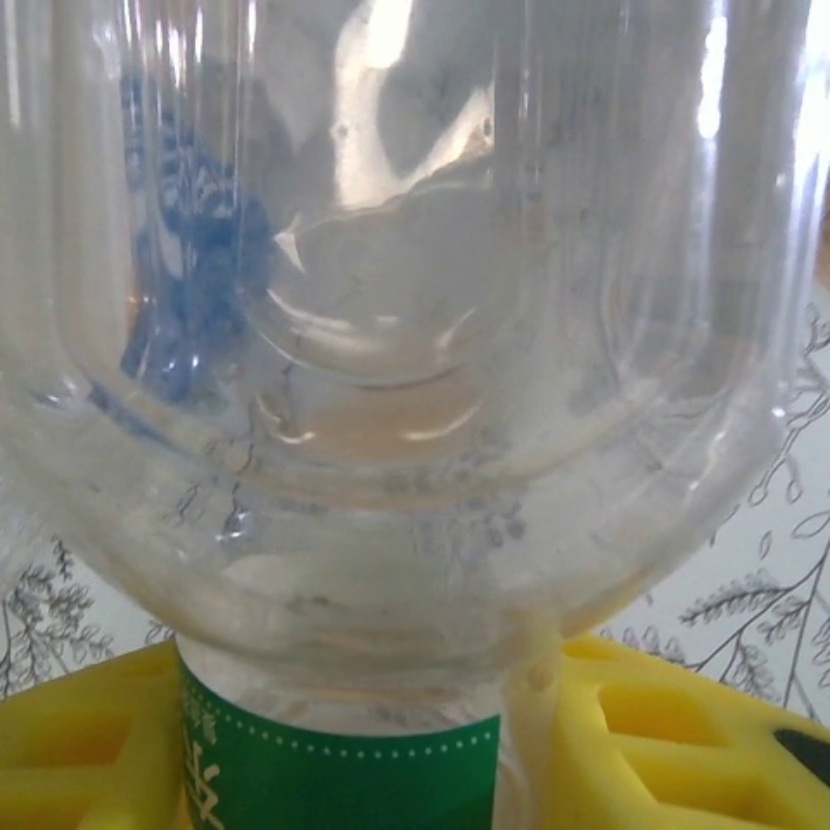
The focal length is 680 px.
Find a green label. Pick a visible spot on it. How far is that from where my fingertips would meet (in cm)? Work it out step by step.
Where the fingertips would meet: pixel (361, 662), depth: about 9.4 cm
Green label: pixel (260, 773), depth: about 6.3 cm
Ahead = object depth - fingertip depth = 6.3 - 9.4 = -3.1 cm
Right of the fingertips: about -1.0 cm
Down from the fingertips: about 0.0 cm
Distance = sqrt(ahead^2 + right^2 + down^2) = sqrt((-3.1)^2 + (-1.0)^2 + 0.0^2) = 3.3 cm
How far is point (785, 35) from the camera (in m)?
0.193
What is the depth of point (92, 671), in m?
0.080
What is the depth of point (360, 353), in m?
0.180
